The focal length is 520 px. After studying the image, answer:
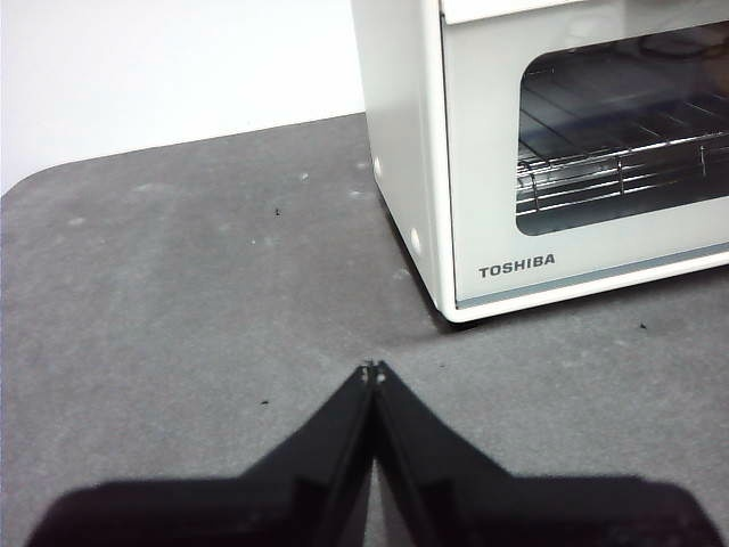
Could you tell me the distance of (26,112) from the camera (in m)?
0.650

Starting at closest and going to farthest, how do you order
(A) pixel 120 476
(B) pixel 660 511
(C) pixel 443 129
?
(B) pixel 660 511 → (C) pixel 443 129 → (A) pixel 120 476

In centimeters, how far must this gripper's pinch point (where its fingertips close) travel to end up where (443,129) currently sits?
13.8

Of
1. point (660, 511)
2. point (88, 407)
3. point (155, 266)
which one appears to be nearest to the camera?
point (660, 511)

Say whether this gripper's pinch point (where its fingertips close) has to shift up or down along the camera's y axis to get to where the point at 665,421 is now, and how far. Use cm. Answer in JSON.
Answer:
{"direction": "down", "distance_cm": 3.8}

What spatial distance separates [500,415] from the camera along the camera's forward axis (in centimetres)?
25.5

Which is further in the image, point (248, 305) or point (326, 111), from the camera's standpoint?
point (326, 111)

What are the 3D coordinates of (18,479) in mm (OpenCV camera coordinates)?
(-179, 104, 261)

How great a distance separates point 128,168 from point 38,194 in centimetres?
10.3

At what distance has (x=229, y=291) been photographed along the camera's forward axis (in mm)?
381

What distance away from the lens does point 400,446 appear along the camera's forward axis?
0.088 meters

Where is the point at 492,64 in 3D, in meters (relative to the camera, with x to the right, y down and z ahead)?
(0.049, -0.085, 0.211)

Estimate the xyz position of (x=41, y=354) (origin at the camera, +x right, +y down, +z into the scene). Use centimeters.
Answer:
(-22.0, 5.4, 34.5)

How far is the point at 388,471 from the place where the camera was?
9.9 centimetres

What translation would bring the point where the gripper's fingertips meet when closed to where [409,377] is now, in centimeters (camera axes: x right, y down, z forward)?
(1.9, 2.7, 16.1)

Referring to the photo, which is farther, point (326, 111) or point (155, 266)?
point (326, 111)

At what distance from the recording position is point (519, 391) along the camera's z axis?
26.6cm

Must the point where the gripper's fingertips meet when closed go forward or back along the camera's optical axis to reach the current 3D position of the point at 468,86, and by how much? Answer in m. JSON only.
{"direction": "forward", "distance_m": 0.091}

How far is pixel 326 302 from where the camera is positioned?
353 mm

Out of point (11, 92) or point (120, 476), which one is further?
point (11, 92)

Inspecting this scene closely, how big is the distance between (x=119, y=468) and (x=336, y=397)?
0.204m

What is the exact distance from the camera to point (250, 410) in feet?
0.918

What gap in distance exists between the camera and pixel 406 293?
0.350 metres

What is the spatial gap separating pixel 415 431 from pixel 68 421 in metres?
0.271

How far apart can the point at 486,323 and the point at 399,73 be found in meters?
0.152

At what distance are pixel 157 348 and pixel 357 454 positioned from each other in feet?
0.903

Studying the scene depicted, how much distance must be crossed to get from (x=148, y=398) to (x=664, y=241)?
0.297 meters
